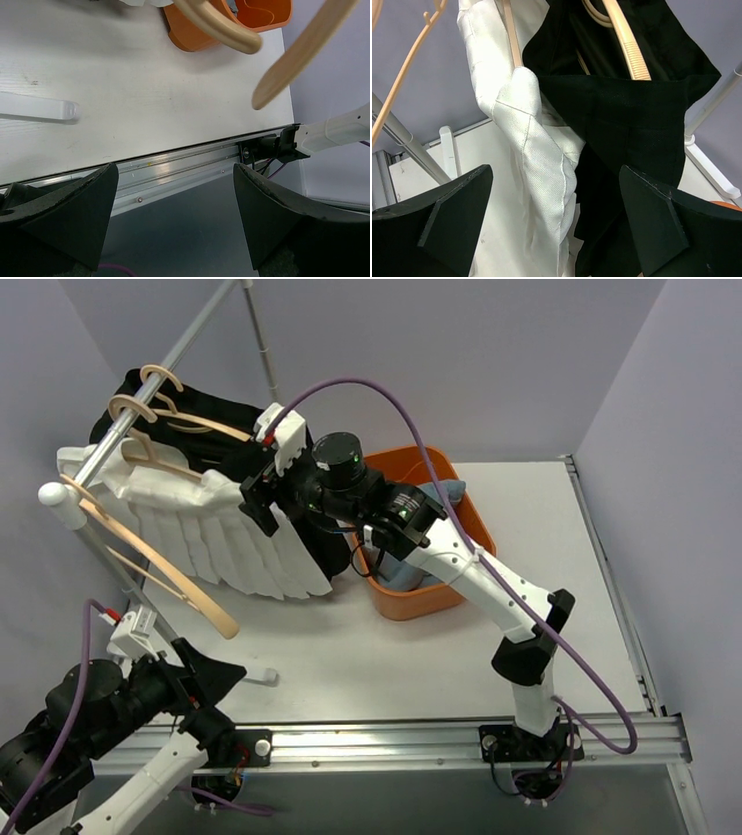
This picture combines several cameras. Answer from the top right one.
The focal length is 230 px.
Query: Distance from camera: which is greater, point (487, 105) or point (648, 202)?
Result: point (487, 105)
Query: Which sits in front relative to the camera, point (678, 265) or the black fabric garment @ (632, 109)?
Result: point (678, 265)
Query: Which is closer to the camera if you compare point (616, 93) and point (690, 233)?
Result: point (690, 233)
